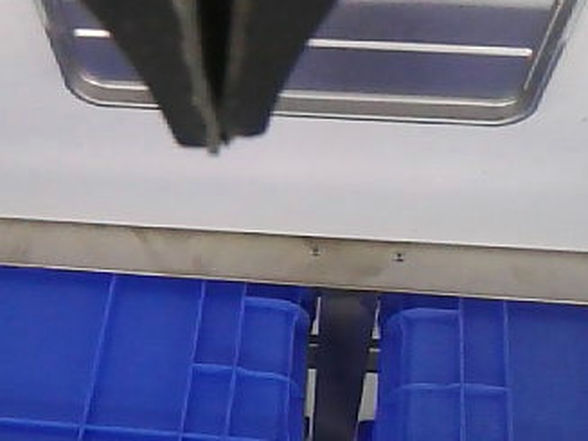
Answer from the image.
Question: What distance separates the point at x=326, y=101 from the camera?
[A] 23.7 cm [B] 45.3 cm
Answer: [B]

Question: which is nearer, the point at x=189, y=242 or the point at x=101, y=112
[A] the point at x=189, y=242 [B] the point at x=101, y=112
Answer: [B]

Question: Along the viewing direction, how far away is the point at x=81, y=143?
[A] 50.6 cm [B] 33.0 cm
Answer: [A]

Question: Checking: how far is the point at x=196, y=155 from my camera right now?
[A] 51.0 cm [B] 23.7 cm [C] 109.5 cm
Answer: [A]

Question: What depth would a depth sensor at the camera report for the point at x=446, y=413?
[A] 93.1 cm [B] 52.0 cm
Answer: [B]

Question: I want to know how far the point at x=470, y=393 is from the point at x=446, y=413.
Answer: 1.9 cm.

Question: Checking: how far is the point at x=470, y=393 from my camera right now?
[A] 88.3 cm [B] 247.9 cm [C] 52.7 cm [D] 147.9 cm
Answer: [C]

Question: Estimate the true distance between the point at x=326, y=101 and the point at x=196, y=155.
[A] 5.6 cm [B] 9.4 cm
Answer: [B]

